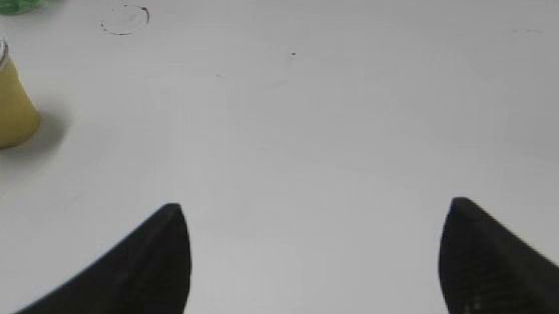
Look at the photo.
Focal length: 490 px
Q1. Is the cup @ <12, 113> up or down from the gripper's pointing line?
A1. down

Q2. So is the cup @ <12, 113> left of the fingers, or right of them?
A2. left

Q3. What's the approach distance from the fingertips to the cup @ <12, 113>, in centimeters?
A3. 28.6

